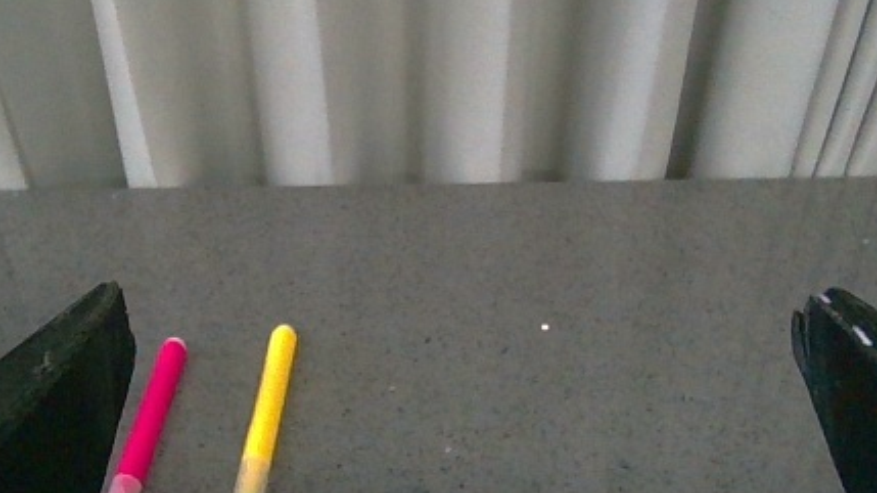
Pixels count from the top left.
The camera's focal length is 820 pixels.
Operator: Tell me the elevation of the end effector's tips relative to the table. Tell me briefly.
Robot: I'd estimate 0.287m.
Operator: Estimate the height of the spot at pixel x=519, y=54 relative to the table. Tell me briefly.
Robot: Its height is 0.115m.
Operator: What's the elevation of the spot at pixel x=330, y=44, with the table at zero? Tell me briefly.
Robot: It's 0.124m up.
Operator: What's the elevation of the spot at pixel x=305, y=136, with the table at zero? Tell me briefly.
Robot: Its height is 0.042m.
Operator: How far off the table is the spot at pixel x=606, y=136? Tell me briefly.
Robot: It's 0.032m up.
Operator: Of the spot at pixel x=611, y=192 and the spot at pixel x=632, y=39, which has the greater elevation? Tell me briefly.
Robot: The spot at pixel x=632, y=39 is higher.
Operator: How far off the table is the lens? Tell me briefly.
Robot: The camera is at 0.354m.
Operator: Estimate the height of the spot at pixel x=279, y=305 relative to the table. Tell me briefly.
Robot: Its height is 0.000m.
